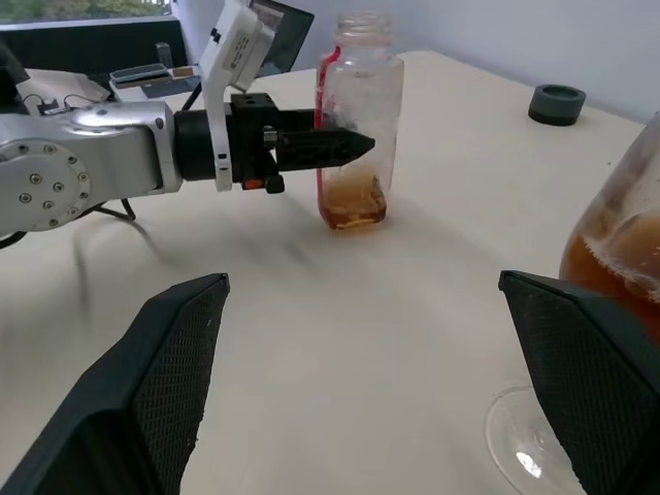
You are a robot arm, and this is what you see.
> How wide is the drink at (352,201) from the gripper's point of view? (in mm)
The drink at (352,201): about 54 mm.
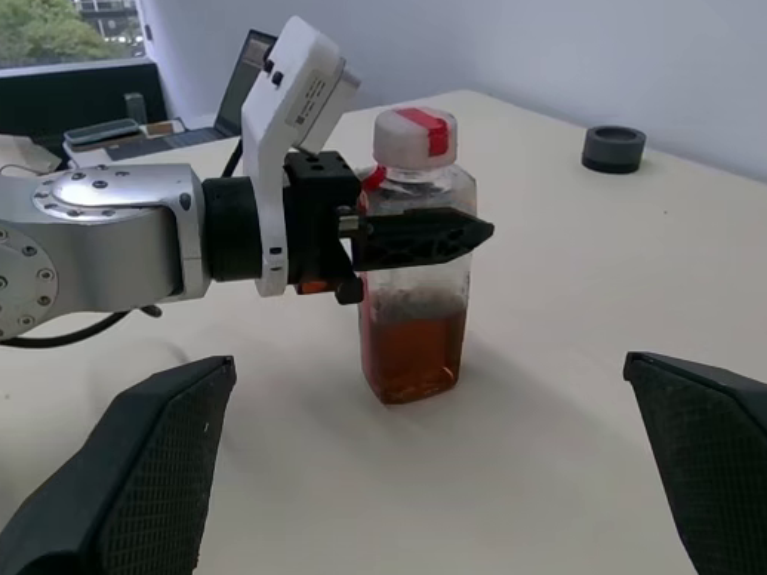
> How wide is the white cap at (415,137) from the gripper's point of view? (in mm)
The white cap at (415,137): about 37 mm.
